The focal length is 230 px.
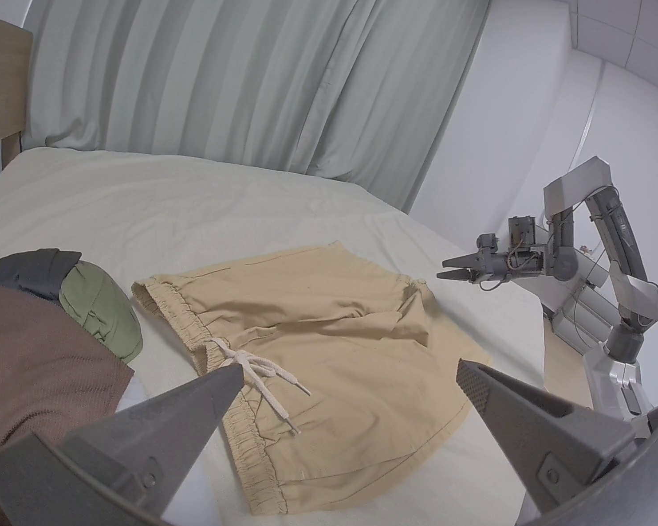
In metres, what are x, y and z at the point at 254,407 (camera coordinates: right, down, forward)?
(-0.076, 0.143, 0.203)

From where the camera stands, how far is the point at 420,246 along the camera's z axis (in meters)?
0.872

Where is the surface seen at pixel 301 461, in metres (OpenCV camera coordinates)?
(-0.028, 0.179, 0.169)

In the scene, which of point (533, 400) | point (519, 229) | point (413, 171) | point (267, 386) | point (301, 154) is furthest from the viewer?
point (413, 171)

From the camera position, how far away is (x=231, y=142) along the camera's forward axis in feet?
3.411

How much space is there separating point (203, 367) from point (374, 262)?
1.487ft

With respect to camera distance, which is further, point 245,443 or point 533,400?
point 245,443

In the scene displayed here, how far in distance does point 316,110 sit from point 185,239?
1.126m

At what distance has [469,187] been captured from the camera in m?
1.880

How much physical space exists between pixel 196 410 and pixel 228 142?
126.5 centimetres

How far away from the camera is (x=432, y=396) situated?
10.51 inches

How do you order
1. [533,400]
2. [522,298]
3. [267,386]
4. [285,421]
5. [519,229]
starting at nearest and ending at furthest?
[533,400], [285,421], [267,386], [519,229], [522,298]

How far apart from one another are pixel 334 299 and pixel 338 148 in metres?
1.350

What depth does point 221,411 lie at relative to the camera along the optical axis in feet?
0.248

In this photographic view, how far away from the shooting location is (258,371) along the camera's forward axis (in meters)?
0.232

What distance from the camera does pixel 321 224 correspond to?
28.25 inches

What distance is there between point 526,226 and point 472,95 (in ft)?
7.076

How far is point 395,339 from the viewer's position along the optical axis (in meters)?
0.353

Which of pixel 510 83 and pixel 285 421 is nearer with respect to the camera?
pixel 285 421

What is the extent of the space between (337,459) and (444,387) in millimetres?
188

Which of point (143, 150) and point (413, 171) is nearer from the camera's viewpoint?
point (143, 150)

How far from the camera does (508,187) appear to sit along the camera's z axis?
5.689ft

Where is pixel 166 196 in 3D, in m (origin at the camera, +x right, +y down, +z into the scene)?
(-0.432, -0.170, 0.525)
